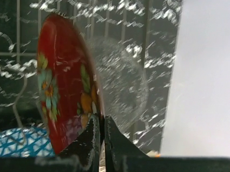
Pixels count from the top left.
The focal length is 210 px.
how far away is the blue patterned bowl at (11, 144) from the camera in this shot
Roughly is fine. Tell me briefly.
Somewhere near 0.26 meters.

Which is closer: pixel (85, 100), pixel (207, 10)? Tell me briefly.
Pixel (85, 100), it seems.

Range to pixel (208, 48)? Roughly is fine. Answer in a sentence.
The depth is 0.65 meters.

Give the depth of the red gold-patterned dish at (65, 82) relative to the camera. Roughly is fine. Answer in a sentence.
I'd say 0.18 meters.

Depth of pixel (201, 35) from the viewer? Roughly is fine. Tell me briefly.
Roughly 0.66 meters from the viewpoint.

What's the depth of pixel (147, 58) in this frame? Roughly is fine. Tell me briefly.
Roughly 0.57 meters from the viewpoint.

